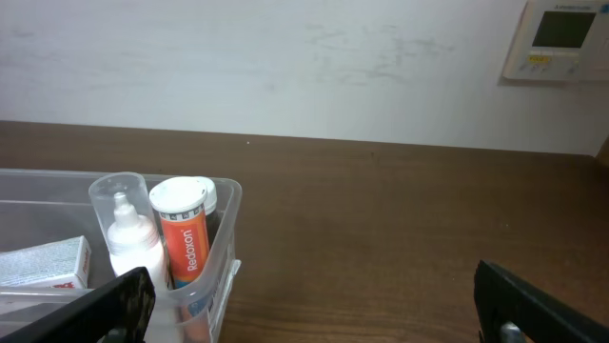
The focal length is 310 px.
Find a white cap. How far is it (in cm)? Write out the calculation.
Pixel: (178, 194)
Endpoints: (151, 200), (206, 189)
Size in the image = sqrt((206 - 151)^2 + (200 - 189)^2) = 56 px
Real size: about 3.3 cm
Distance from the camera = focal length * real size / size in the image = 310 * 3.3 / 56 = 18.3 cm
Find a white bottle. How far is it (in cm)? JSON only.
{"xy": [136, 249], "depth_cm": 18.6}
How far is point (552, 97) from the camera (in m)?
0.560
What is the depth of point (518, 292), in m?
0.070
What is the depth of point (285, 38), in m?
0.545
